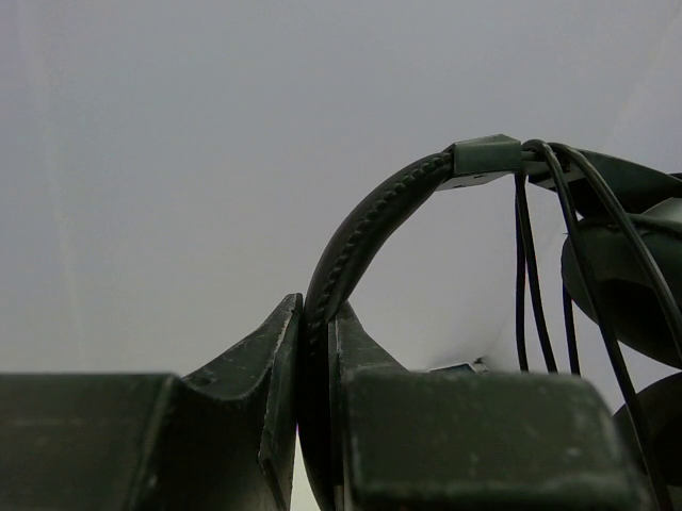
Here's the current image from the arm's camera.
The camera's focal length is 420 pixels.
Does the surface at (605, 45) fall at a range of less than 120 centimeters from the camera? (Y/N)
Y.
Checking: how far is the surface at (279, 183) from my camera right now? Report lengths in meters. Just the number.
0.540
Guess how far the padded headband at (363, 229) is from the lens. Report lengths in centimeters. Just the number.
12.0
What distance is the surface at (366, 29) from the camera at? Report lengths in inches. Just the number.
18.8
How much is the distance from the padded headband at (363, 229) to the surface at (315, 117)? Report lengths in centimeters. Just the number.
42.6
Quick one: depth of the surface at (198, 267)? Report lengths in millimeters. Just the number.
562
